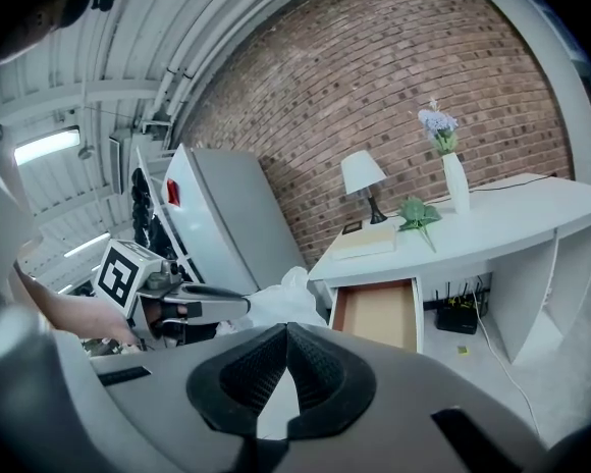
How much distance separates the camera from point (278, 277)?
It's roughly 920 millimeters from the lens.
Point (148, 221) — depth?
Point (148, 221) sits about 1101 millimeters away.
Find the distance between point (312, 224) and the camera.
It's about 1136 millimeters away.
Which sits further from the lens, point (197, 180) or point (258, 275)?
Point (258, 275) is deeper.
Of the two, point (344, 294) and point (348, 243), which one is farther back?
Point (344, 294) is the farther one.
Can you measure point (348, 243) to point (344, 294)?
They're about 248 millimeters apart.
